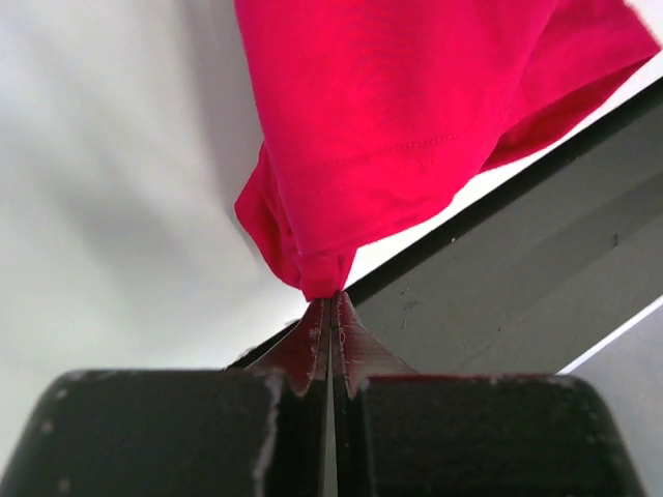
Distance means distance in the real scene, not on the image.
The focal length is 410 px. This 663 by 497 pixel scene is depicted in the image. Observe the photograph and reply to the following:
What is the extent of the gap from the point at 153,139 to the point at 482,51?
0.116 metres

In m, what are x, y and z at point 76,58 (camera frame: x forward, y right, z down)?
(0.123, -0.080, -0.060)

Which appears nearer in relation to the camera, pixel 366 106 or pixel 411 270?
pixel 366 106

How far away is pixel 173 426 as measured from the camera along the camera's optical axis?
32 millimetres

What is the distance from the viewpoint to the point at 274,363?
8.1cm

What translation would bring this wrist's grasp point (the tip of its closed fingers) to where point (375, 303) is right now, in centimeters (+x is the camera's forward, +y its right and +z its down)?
(3.5, 2.0, 0.6)

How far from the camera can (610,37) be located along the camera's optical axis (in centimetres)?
15.3

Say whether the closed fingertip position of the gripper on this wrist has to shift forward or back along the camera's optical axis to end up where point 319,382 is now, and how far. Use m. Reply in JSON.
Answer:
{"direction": "back", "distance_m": 0.076}

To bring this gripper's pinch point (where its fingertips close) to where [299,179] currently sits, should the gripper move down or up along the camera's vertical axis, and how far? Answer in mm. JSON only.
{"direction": "up", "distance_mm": 42}

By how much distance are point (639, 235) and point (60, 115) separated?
0.279 meters

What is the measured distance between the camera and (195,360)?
0.561 feet

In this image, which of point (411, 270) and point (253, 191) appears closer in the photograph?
point (253, 191)

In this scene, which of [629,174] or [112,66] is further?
[629,174]

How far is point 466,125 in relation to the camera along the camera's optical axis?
14.4 centimetres

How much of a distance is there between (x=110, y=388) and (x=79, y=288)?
0.135m

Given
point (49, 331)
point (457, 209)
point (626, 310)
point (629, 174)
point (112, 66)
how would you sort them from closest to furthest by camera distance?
point (112, 66)
point (49, 331)
point (457, 209)
point (629, 174)
point (626, 310)

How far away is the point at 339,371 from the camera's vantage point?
7.8cm

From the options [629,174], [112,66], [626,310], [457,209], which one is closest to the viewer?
[112,66]

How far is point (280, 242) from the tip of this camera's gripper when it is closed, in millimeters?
29

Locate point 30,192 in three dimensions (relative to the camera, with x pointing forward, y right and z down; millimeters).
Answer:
(131, -100, -20)

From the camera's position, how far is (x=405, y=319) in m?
0.192

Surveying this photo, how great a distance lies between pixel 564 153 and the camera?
19.2 centimetres

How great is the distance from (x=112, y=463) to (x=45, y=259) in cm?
13.9

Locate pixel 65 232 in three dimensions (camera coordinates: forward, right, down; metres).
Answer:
(0.139, -0.093, -0.007)

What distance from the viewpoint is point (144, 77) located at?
0.428 ft

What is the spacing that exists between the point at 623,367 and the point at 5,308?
34.1cm

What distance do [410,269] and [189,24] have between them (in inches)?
5.04
